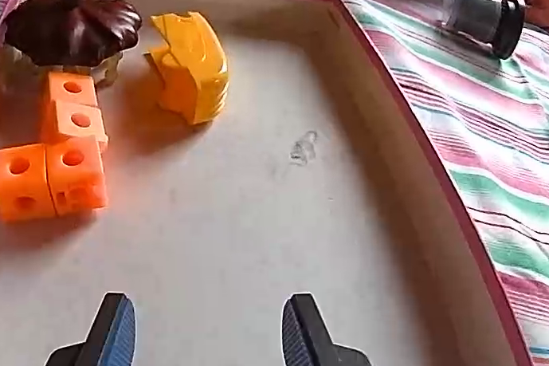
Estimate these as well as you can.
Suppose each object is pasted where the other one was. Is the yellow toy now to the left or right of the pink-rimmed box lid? Right
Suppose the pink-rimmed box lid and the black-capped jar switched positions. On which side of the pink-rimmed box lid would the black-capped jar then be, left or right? Left
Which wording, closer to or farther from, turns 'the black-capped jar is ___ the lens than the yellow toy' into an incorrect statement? Closer to
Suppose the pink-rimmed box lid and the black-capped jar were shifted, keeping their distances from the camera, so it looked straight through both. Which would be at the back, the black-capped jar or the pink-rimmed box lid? The black-capped jar
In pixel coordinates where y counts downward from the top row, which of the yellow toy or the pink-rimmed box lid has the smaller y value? The yellow toy
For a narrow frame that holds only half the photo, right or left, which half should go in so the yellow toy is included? Left
